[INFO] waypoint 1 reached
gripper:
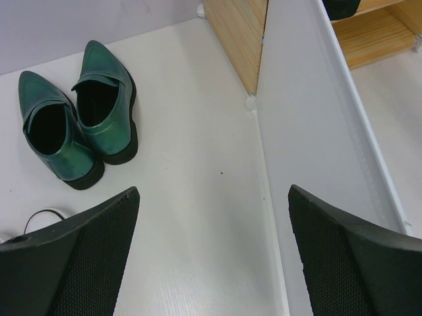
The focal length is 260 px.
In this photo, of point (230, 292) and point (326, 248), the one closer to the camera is point (326, 248).
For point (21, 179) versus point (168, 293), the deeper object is point (21, 179).
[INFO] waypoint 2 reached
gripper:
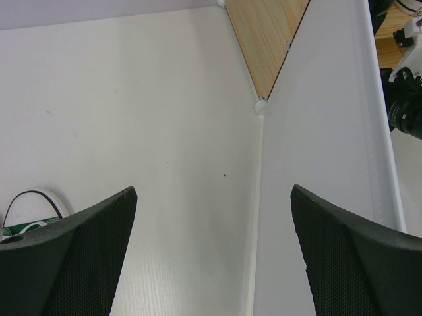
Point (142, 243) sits 406 millimetres from the camera.
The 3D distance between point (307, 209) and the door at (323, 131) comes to 116 millimetres.
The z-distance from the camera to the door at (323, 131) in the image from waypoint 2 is 218 millimetres.
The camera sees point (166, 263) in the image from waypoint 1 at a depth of 411 millimetres.
